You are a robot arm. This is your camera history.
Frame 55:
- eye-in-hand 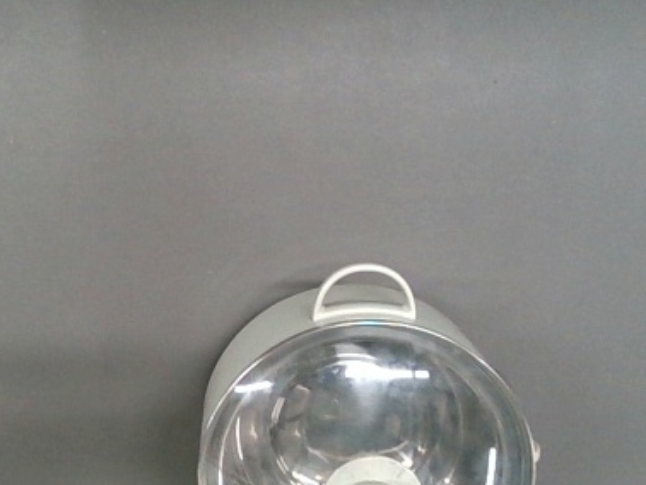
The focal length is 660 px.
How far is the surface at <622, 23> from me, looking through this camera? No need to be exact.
59 cm

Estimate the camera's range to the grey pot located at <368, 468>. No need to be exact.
43 cm

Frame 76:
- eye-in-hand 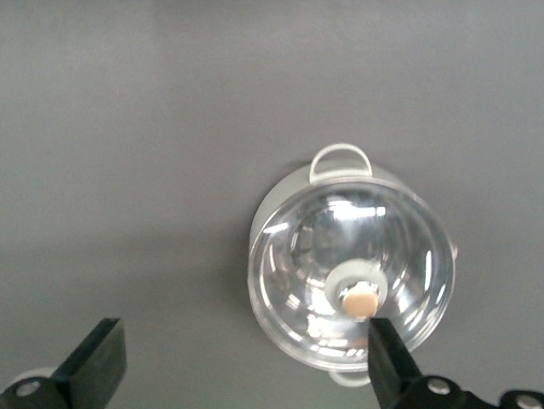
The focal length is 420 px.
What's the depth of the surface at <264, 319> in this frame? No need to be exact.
49 cm

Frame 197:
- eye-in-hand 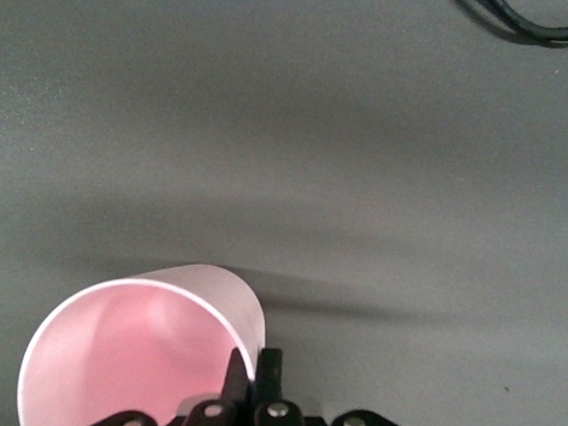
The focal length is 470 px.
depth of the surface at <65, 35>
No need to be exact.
21 cm

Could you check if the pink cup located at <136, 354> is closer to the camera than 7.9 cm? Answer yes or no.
no

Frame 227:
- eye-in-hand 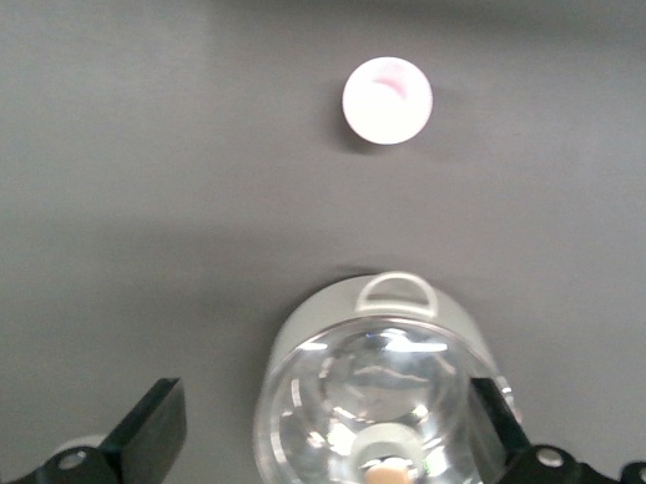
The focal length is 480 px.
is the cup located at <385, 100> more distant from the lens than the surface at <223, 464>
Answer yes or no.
no

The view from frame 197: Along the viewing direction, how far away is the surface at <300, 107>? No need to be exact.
21 cm

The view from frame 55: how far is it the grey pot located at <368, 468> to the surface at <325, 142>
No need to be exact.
27 cm

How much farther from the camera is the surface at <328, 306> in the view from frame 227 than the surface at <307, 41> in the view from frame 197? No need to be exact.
27 cm

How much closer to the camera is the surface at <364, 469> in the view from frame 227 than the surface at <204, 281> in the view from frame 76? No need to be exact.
23 cm

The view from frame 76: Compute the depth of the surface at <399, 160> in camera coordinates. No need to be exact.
59 cm

